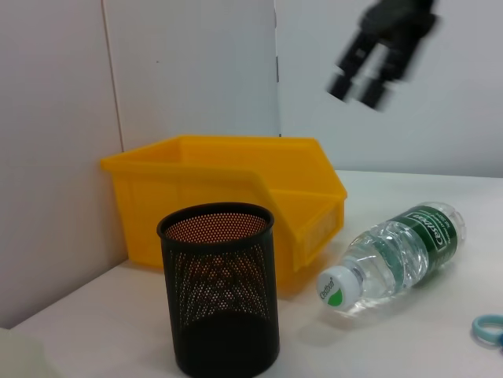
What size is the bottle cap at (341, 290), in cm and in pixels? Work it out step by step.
Actual size ~ 3.3 cm
Opposite edges: (322, 272), (354, 303)
Apparent size = sqrt((354 - 322)**2 + (303 - 272)**2) = 45 px
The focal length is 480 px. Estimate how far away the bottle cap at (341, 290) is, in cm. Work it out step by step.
Distance from the camera = focal length * actual size / apparent size = 480 * 3.3 / 45 = 35.2 cm
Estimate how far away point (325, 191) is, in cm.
51.7
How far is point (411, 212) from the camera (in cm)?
45.3
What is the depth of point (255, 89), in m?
0.787
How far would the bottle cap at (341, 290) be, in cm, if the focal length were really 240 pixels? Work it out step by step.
Distance from the camera = focal length * actual size / apparent size = 240 * 3.3 / 45 = 17.6 cm
